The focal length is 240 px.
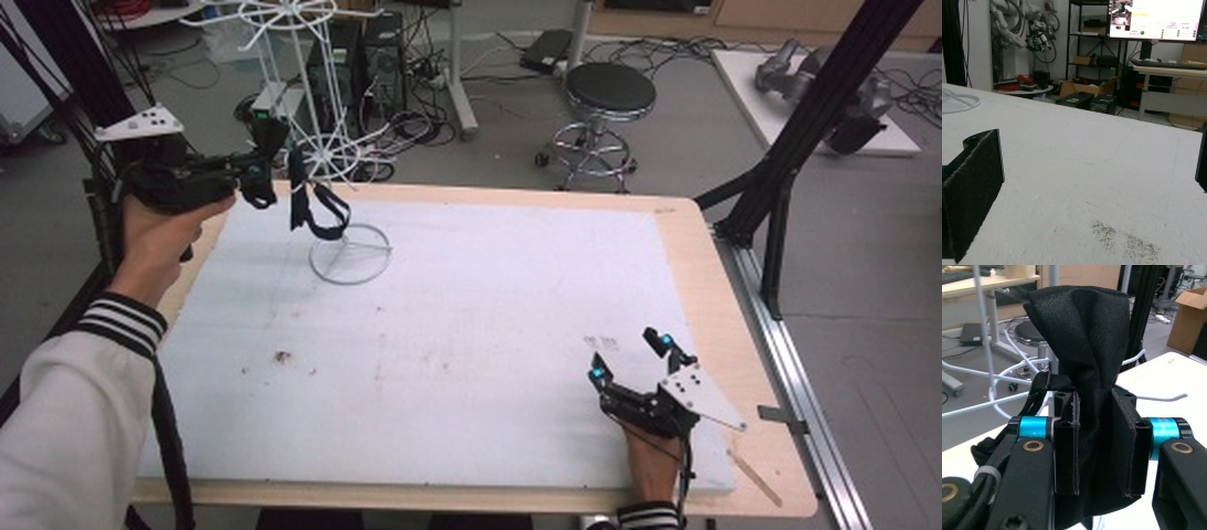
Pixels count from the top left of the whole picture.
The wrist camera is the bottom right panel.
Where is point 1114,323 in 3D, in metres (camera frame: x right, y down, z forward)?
(0.017, -0.031, 0.101)

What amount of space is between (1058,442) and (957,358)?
2047 mm

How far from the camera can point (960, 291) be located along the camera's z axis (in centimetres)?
114.7

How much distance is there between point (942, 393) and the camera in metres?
1.525

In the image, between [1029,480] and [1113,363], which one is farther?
[1113,363]

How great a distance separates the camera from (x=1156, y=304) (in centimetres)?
337.7

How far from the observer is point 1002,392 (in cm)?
159.6

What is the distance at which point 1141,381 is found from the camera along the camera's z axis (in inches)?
24.08

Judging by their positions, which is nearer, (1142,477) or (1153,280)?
(1142,477)

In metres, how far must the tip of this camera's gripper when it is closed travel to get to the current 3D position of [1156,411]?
0.440

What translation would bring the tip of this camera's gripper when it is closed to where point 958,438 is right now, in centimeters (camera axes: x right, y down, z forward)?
(-63.0, 21.6, 116.2)

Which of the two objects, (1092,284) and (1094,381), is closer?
(1094,381)

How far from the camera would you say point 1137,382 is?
23.77 inches

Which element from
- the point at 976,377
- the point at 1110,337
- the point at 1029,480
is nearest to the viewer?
the point at 1029,480

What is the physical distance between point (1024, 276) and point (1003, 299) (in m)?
1.296

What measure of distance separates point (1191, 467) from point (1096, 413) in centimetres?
4.6

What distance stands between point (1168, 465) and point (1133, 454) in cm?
1.4

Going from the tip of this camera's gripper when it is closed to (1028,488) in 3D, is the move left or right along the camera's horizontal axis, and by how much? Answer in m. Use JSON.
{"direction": "left", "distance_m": 0.018}

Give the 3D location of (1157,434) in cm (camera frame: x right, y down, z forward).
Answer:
(2.8, 1.3, 8.2)

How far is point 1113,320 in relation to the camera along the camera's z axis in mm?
101

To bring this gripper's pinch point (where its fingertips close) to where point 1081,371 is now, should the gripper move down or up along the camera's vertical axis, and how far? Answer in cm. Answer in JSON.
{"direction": "up", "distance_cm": 1.8}

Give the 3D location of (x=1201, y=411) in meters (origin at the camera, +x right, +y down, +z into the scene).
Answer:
(0.282, 0.031, 0.534)

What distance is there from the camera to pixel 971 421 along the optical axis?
1386 mm

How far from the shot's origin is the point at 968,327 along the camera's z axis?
88.18 inches

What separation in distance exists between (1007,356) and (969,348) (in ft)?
1.144

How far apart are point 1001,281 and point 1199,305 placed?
1.576 metres

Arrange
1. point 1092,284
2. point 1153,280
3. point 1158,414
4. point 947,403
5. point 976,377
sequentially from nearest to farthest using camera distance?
1. point 1158,414
2. point 1153,280
3. point 947,403
4. point 976,377
5. point 1092,284
